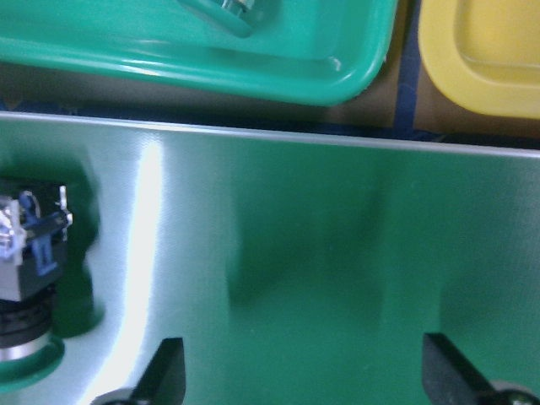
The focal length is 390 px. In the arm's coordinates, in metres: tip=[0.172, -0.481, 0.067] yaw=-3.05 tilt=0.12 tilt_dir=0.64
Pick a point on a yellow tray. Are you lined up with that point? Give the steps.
Yellow tray: at (478, 44)
Spot straight below the gripper: (300, 338)
Error right in the image ≈ 0.085 m
Error up in the image ≈ 0.126 m
Image right, in the arm's axes = (cos(yaw), sin(yaw)) = (cos(-3.05), sin(-3.05)) = (-0.996, -0.091)
Image up, in the arm's axes = (-sin(yaw), cos(yaw)) = (0.091, -0.996)
Move = error right · image right + error up · image up = 0.085 · (-0.996, -0.091) + 0.126 · (0.091, -0.996) = (-0.073, -0.133) m
Target = tip + move = (0.172, -0.481) + (-0.073, -0.133) = (0.099, -0.614) m
Length of the move = √((-0.073)² + (-0.133)²) = 0.152 m
Lined up (within 0.02 m)? 0.152 ≥ 0.02, so no
